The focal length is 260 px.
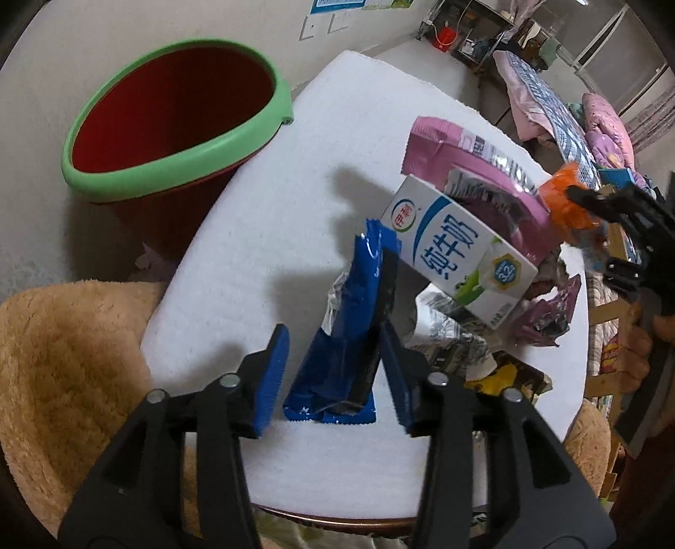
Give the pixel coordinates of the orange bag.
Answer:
(565, 203)

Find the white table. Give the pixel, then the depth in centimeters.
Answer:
(270, 228), 17.9 centimeters

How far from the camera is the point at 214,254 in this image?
0.160 m

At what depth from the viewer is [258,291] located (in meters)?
0.162

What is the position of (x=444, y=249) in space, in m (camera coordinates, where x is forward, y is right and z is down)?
(0.152, 0.068, -0.010)

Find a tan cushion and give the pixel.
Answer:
(63,359)

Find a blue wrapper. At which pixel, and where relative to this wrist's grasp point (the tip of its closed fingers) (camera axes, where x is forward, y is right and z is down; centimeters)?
[350, 334], offset (-1.2, 0.7, -0.2)

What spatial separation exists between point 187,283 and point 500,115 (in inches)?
50.16

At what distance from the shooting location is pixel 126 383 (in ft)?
0.318

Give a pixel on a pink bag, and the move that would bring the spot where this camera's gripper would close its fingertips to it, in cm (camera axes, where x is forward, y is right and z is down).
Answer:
(477,169), offset (1.9, 9.6, -9.9)

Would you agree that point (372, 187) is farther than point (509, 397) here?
Yes

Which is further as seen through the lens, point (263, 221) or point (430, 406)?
point (263, 221)

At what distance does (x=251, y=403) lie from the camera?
69 millimetres

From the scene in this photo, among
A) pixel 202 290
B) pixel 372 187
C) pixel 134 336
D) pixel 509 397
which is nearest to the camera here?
pixel 509 397

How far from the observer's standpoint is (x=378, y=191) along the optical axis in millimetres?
217

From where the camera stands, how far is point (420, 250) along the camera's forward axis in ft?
0.518

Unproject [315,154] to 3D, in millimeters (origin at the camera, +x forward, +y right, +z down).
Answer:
(213, -18, -97)

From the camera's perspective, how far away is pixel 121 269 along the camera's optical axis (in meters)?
0.474

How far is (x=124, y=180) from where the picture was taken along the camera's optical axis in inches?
4.82

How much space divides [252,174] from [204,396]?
0.168 meters

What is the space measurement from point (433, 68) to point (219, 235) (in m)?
2.004

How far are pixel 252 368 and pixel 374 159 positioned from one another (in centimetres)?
21.0

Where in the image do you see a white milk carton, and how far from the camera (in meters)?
(460, 254), 0.149 meters
